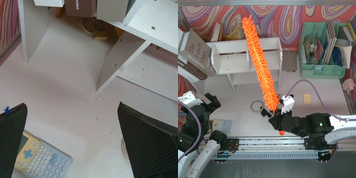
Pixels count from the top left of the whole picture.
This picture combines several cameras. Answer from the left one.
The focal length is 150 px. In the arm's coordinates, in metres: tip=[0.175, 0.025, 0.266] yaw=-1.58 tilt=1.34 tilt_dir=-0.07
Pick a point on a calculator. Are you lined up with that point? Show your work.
Calculator: pixel (42, 157)
Going straight down, the gripper lands at: (47, 138)
Error right in the image: about -0.011 m
Error up in the image: about -0.045 m
Image right, in the arm's axes = (cos(yaw), sin(yaw)) = (cos(-1.58), sin(-1.58)) = (-0.009, -1.000)
Image up, in the arm's axes = (-sin(yaw), cos(yaw)) = (1.000, -0.009)
Move = error right * image right + error up * image up = -0.011 * (-0.009, -1.000) + (-0.045) * (1.000, -0.009) = (-0.045, 0.011) m
New position = tip + move = (0.175, 0.025) + (-0.045, 0.011) = (0.130, 0.036) m
Distance to move = sqrt((-0.045)^2 + 0.011^2) = 0.046 m
Lined up (within 0.02 m)? 0.046 >= 0.02, so no
